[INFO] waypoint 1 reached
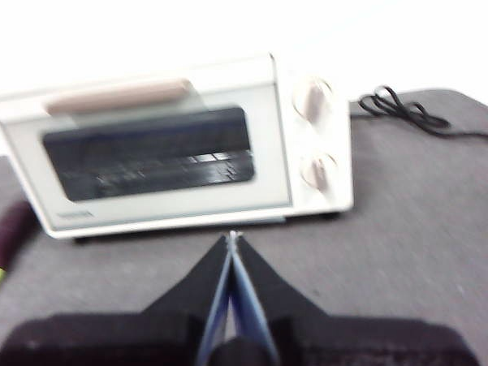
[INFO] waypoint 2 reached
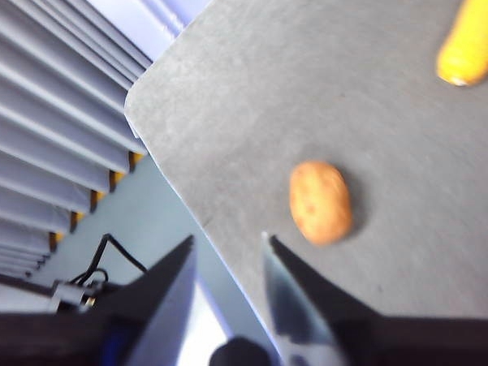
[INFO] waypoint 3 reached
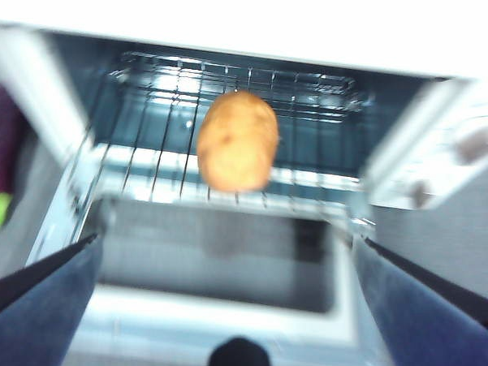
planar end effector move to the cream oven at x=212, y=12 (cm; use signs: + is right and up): (-1.3, 8.2)
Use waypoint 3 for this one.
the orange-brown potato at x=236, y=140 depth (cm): 25.9
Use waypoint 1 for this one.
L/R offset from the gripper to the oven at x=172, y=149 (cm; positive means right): -6.5
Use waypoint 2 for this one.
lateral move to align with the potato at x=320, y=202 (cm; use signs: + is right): 8.7
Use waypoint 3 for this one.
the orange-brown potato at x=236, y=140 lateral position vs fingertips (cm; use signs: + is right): 0.2
